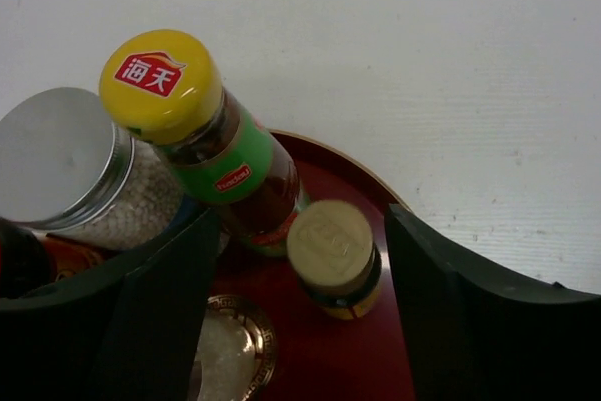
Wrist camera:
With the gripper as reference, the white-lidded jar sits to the left.
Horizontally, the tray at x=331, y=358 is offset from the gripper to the right.
